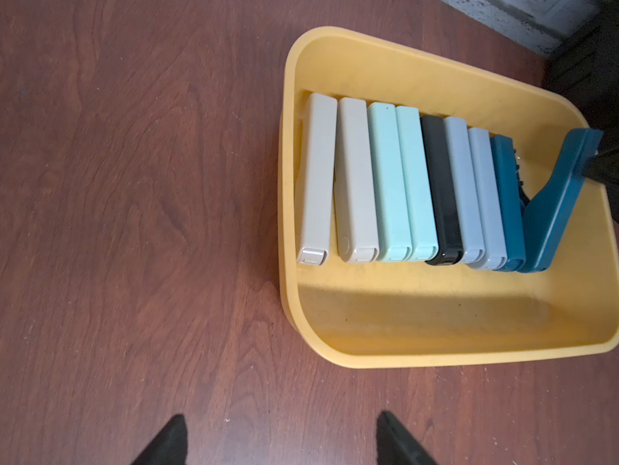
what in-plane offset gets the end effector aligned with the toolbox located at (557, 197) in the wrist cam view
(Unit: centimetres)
right 26.8 cm; up 1.0 cm
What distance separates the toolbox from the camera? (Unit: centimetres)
28.0 cm
